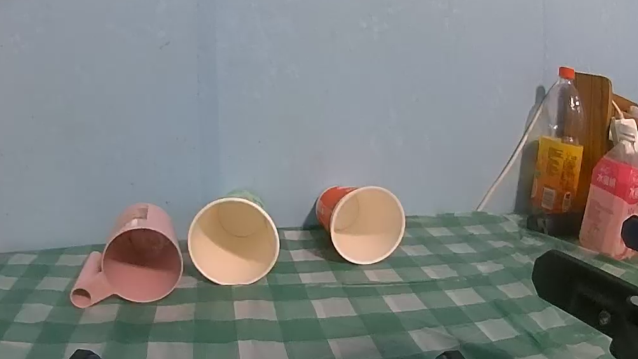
The green-patterned paper cup at pixel (x=231, y=238): how wide, in centimetres?

roughly 8.7 centimeters

what's the real distance the orange paper cup at pixel (x=365, y=221) to the green-patterned paper cup at pixel (x=231, y=238)
Report lengths in centimetres.

roughly 17.0 centimeters

Which object has the greater depth, the orange paper cup at pixel (x=365, y=221) or the pink mug at pixel (x=139, y=267)?

the orange paper cup

